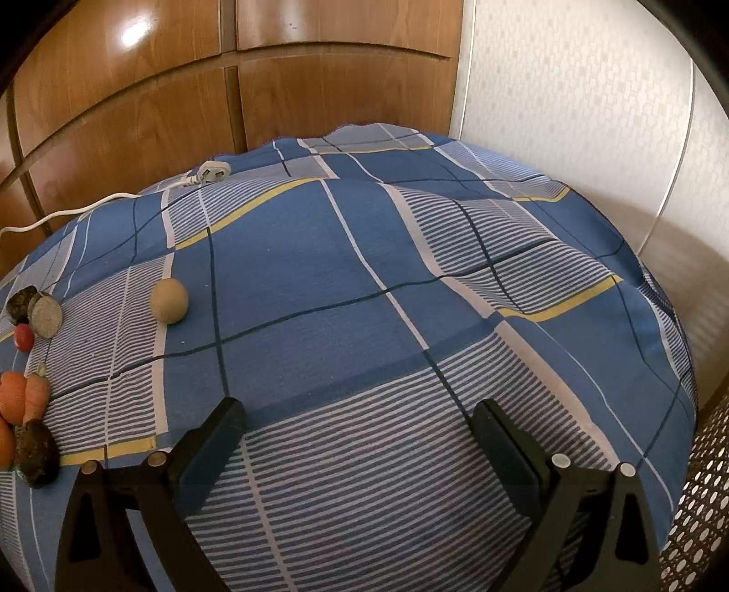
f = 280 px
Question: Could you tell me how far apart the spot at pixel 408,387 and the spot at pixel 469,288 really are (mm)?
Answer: 73 millimetres

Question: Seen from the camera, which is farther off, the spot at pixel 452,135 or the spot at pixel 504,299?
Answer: the spot at pixel 452,135

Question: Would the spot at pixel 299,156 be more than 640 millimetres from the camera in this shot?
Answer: no

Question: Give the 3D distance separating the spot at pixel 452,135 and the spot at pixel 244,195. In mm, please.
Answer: 470 millimetres

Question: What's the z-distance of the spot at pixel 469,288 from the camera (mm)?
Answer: 155 millimetres

